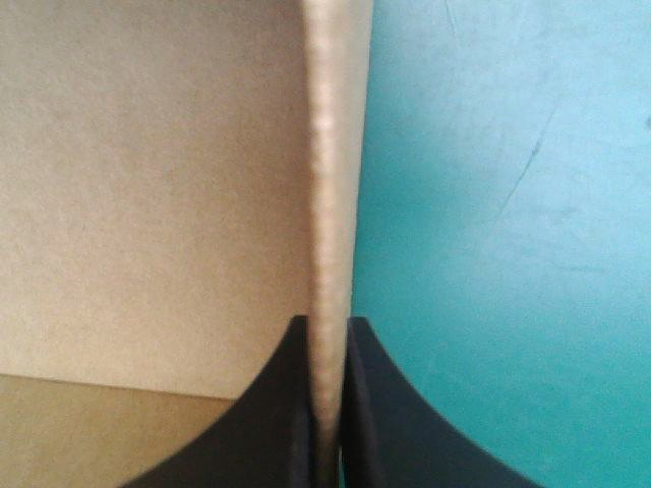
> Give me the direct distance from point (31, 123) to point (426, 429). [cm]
17.7 centimetres
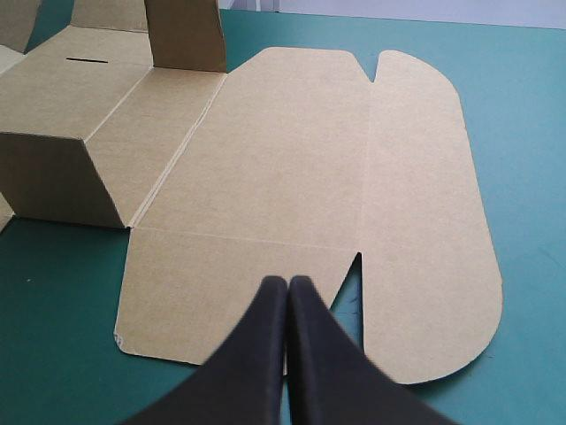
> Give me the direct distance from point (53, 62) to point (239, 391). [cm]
60.2 centimetres
